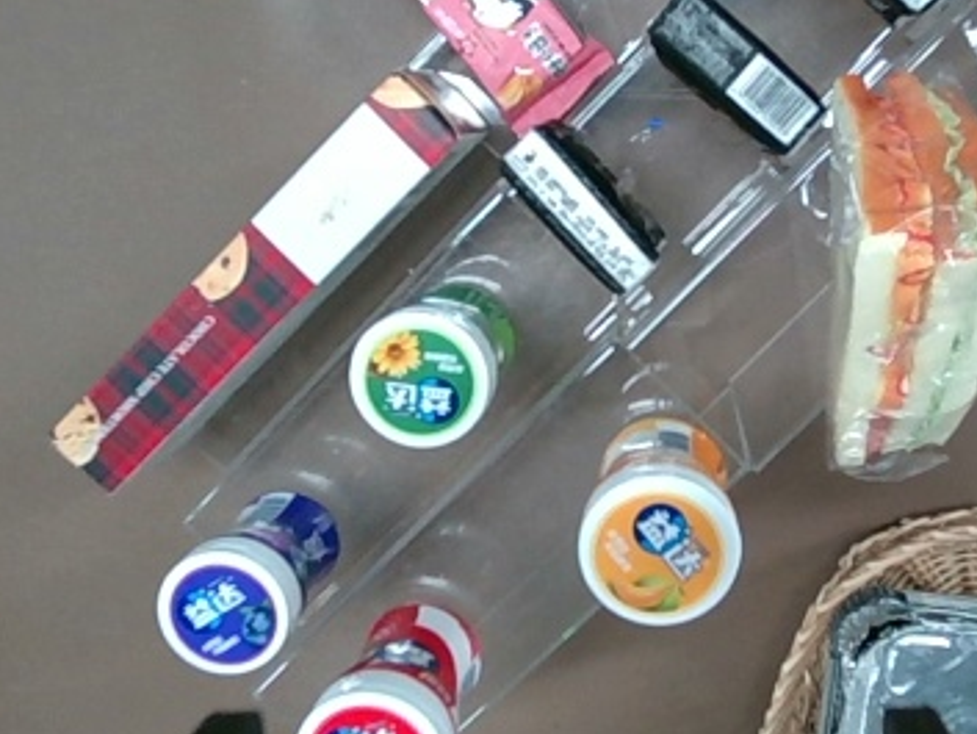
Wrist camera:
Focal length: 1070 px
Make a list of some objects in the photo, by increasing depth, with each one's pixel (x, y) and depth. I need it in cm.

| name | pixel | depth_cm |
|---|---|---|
| small white bottle | [660, 535] | 35.9 |
| small white bottle | [422, 375] | 41.5 |
| small black box | [557, 175] | 42.5 |
| small white bottle | [231, 605] | 43.8 |
| red plaid cookie box | [388, 150] | 45.5 |

